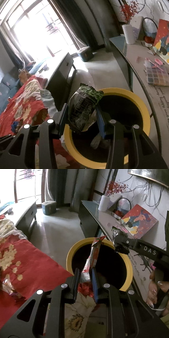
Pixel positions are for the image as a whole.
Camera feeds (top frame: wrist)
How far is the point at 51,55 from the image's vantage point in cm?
221.2

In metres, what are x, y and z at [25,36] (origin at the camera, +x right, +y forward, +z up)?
(-1.862, 1.736, 1.547)

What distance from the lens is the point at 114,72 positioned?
1094 millimetres

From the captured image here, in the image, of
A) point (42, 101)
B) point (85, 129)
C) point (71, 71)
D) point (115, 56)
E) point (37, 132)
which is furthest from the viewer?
point (71, 71)

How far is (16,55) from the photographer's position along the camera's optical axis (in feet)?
5.75

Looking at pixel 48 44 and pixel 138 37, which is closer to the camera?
pixel 138 37

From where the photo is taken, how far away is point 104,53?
5.244 ft

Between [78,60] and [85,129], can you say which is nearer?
[85,129]

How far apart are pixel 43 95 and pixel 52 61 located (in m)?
1.09

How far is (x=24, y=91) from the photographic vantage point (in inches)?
20.09

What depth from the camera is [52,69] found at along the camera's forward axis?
39.17 inches

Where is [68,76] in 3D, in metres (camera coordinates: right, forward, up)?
(-0.248, 1.242, 0.122)

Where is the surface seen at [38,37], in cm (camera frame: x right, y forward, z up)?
(-137.3, 184.0, 142.0)

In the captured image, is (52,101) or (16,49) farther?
(16,49)

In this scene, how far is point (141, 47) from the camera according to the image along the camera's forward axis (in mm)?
505

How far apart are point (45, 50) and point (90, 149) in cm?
264.4

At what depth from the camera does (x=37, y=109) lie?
0.902 ft

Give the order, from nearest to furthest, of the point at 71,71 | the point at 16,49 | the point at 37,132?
1. the point at 37,132
2. the point at 71,71
3. the point at 16,49

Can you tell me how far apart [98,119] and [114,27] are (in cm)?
164.9

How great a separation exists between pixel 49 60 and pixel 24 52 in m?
1.47

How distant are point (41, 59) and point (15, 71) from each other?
1207mm

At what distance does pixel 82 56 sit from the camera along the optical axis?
1589mm

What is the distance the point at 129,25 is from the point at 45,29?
86.08 inches
